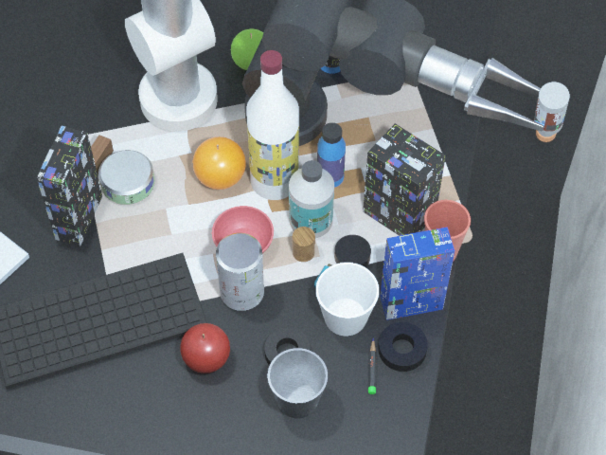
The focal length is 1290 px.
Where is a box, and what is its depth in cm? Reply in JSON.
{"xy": [416, 273], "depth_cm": 180.7}
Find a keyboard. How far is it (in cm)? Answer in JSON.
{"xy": [97, 319], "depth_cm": 189.1}
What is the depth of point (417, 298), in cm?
187.2
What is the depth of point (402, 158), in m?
1.86
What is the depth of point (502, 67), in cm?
189.5
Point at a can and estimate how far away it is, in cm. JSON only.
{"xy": [126, 176], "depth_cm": 200.1}
